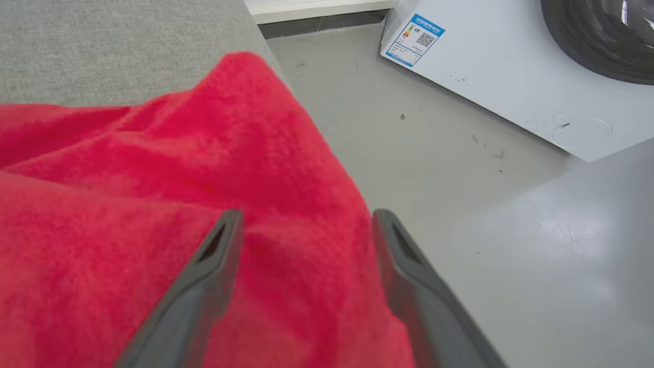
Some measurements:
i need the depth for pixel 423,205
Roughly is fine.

Maybe 681 millimeters.

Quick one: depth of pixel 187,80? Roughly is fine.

Somewhere near 170 millimeters.

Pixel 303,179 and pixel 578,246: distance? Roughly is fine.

Roughly 881 millimeters.

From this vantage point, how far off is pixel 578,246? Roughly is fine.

Somewhere near 765 millimeters.

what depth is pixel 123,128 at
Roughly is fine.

That's 130 millimeters.

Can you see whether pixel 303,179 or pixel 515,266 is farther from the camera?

Pixel 515,266 sits farther back.

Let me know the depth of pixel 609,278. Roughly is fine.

Maybe 743 millimeters.

